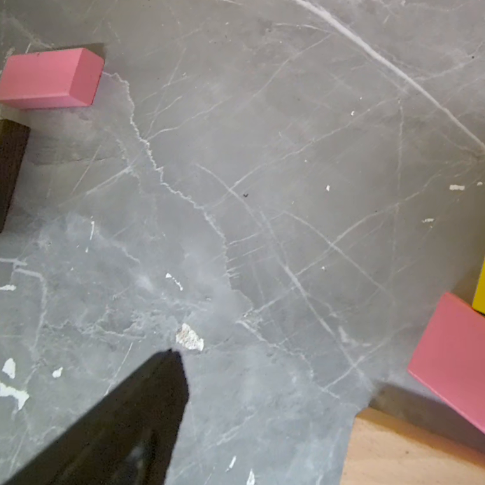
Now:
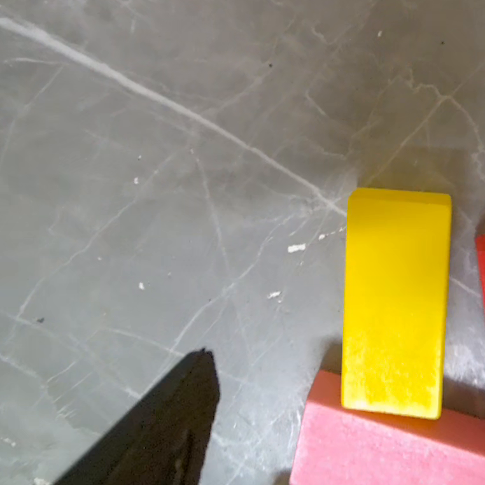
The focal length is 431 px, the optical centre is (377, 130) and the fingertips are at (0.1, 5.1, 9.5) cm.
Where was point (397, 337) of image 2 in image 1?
out of view
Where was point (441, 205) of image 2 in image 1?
out of view
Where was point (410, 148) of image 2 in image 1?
out of view
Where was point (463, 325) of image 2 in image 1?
out of view
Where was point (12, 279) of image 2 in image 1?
[239, 161]
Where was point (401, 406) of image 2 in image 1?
out of view
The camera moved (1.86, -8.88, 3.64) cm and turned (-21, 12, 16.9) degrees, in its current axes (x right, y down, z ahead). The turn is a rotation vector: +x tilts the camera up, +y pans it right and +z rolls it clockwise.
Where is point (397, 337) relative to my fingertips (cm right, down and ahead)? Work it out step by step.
In image 1: out of view, so can't triangulate
Depth ≈ 13.1 cm
Right of the camera ≈ 0.6 cm
Down from the camera ≈ 5.9 cm
From the fingertips = (right, down, depth) - fingertips = (0.6, 5.9, 13.1) - (0.1, 5.1, 9.5) = (0.5, 0.8, 3.6) cm
Is that point where the fingertips would close? no
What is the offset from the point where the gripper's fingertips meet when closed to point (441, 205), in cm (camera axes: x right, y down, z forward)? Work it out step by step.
In image 1: out of view, so can't triangulate
Depth ≈ 12.6 cm
Right of the camera = (x - centre x) · depth / focal length = (441 - 377) · 12.6 / 431 = 1.9 cm
Down from the camera = (y - centre y) · depth / focal length = (205 - 130) · 12.6 / 431 = 2.2 cm
From the fingertips = (right, down, depth) - fingertips = (1.9, 2.2, 12.6) - (0.1, 5.1, 9.5) = (1.8, -2.9, 3.1) cm
Is that point where the fingertips would close? no
